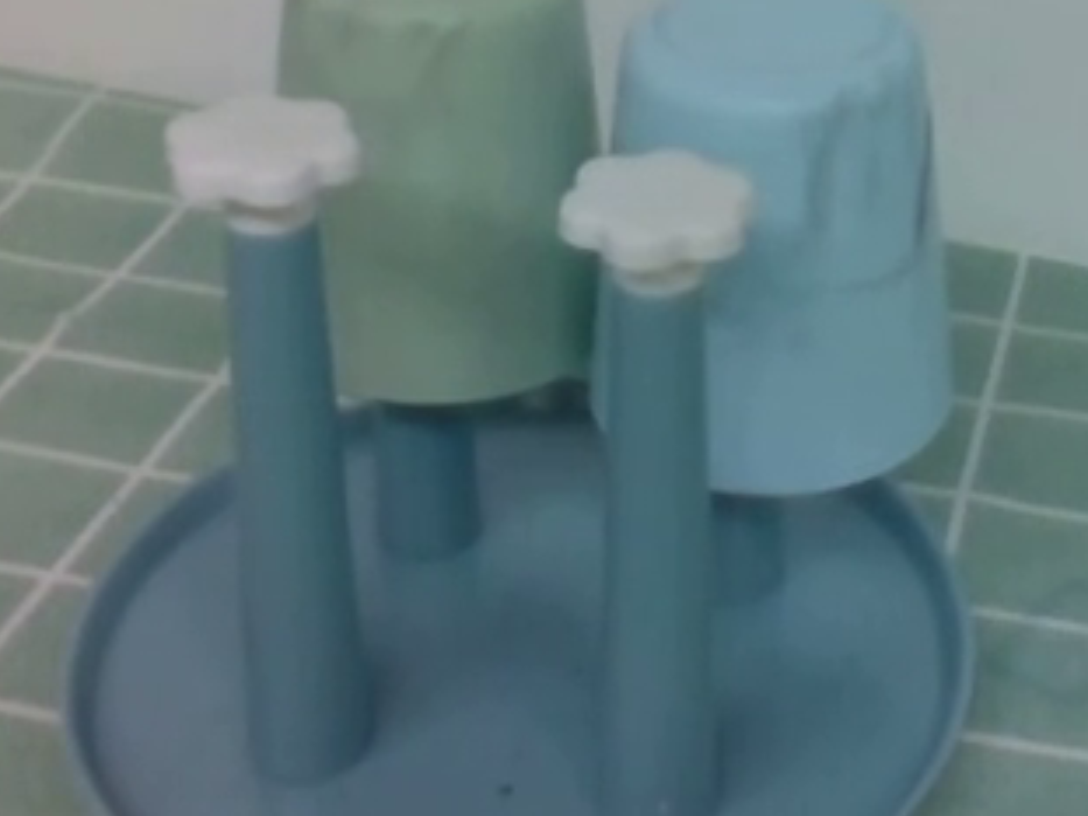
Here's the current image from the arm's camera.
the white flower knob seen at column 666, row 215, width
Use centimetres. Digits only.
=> 2.5
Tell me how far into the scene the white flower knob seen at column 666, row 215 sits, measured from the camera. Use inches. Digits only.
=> 11.8
